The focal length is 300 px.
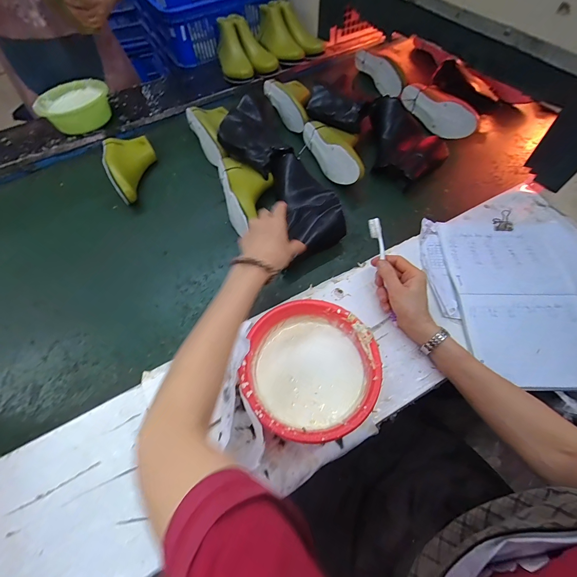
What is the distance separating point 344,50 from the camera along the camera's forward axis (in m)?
1.091

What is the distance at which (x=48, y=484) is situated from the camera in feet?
1.363

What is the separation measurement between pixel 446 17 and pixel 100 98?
0.911 meters

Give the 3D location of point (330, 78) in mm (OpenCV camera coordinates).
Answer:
(143, -719, 1030)

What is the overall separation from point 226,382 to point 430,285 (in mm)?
388

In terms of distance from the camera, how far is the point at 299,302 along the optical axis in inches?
18.21

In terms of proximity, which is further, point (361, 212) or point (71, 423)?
point (361, 212)

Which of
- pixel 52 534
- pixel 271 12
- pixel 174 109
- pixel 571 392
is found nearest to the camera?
pixel 52 534

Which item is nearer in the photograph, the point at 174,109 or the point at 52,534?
the point at 52,534

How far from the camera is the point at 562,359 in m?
0.473

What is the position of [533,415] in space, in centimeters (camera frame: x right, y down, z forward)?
(31.2, 16.1, 38.3)

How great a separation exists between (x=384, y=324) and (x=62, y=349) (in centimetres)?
59.5

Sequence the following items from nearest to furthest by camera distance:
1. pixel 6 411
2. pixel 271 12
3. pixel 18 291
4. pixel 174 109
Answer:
1. pixel 6 411
2. pixel 18 291
3. pixel 174 109
4. pixel 271 12

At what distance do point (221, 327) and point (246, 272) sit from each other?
7.9cm

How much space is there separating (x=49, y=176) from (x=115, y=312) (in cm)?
53.4

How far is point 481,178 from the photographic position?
71.5 cm

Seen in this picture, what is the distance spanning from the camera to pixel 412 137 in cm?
75.7

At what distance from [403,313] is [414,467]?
0.731 feet

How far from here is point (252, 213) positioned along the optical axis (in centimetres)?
60.9

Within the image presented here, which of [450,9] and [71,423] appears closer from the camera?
[71,423]

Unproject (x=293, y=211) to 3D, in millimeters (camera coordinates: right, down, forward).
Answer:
(10, -164, 637)

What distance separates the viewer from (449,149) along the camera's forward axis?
755 millimetres

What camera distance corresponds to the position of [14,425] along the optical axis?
0.494 meters
